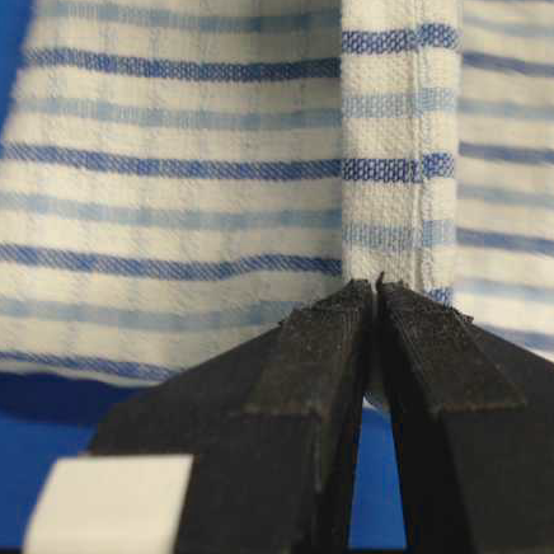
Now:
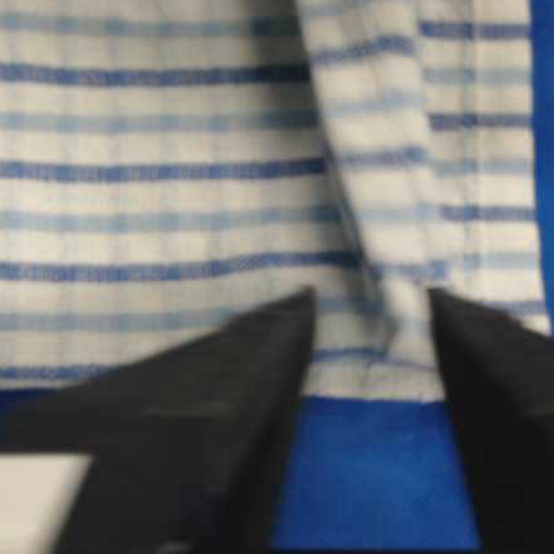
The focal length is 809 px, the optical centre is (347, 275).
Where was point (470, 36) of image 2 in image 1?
out of view
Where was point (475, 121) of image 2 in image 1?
out of view
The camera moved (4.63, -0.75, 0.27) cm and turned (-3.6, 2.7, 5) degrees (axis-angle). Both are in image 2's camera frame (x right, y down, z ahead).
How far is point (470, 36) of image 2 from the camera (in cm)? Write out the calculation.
Match in image 1: out of view, so can't triangulate
Depth by eye ≈ 23.5 cm
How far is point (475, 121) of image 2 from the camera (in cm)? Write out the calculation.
Match in image 1: out of view, so can't triangulate
Depth by eye ≈ 23.2 cm
